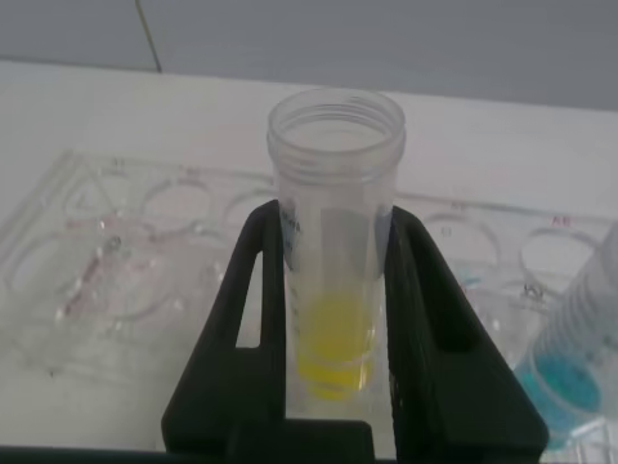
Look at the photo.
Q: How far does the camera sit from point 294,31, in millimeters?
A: 311 millimeters.
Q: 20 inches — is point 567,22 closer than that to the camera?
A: Yes.
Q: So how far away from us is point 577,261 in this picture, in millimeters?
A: 230 millimeters.
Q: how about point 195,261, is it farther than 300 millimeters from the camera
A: No.
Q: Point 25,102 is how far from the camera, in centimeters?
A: 35.1 centimeters.
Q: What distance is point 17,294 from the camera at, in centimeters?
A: 23.0 centimeters.
